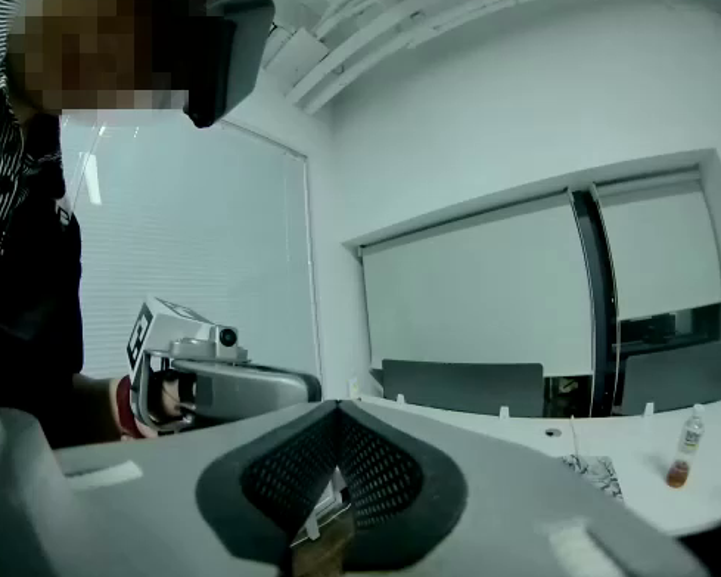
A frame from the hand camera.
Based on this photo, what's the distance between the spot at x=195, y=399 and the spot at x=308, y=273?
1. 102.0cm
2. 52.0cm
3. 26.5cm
1. 102.0cm
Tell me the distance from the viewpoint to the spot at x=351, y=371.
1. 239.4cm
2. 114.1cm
2. 114.1cm
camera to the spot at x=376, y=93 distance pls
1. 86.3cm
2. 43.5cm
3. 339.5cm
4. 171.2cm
1. 86.3cm
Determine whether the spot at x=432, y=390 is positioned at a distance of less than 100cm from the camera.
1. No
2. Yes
2. Yes
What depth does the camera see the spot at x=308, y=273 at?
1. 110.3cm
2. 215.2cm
1. 110.3cm
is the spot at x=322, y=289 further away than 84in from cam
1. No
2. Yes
1. No
